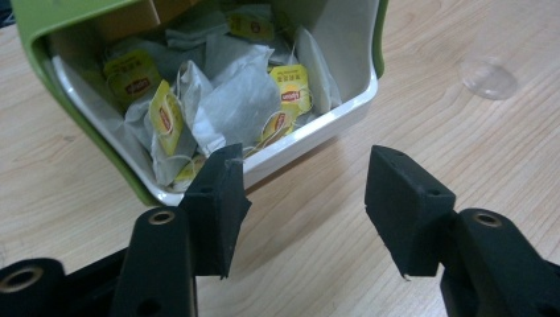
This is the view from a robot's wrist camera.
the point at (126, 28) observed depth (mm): 195
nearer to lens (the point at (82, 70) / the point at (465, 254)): point at (465, 254)
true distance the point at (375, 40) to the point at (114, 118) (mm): 135
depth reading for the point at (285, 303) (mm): 162
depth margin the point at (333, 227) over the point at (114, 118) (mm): 50
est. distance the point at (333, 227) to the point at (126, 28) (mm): 194
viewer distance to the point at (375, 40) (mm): 148
